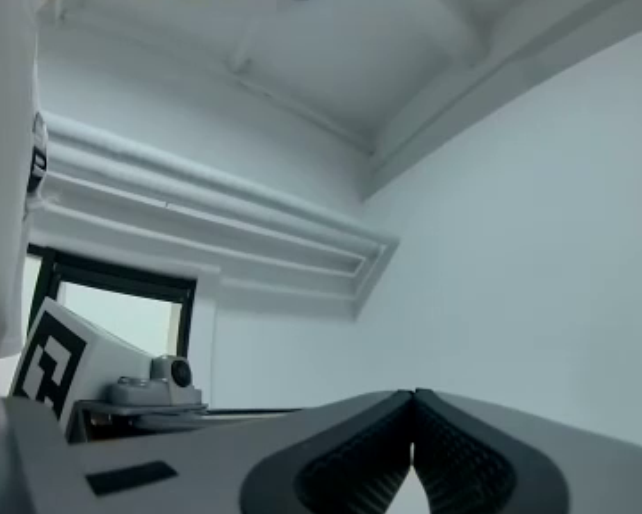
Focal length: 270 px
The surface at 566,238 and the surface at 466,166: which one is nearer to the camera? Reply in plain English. That's the surface at 566,238.
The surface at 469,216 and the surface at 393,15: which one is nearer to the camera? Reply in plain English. That's the surface at 469,216.
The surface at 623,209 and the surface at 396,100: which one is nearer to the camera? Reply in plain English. That's the surface at 623,209.
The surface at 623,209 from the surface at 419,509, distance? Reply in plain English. Looks like 1.84 metres.
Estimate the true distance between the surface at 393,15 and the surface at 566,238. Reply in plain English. roughly 1.84 metres
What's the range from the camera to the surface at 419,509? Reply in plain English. It's 1.12 metres away.
